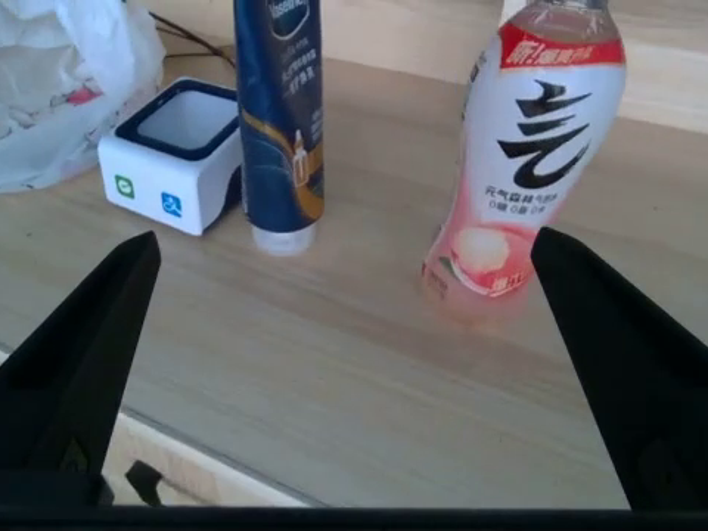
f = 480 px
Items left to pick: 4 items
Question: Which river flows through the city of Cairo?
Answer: The Nile flows through Cairo.

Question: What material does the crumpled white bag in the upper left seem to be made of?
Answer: Thin plastic

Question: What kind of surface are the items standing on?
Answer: A light wood-grain surface

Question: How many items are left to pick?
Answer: 4 items

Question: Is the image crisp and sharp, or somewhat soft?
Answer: Somewhat soft

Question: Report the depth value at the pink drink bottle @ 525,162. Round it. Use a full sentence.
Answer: The pink drink bottle @ 525,162 lies at roughly 8 in from the camera.

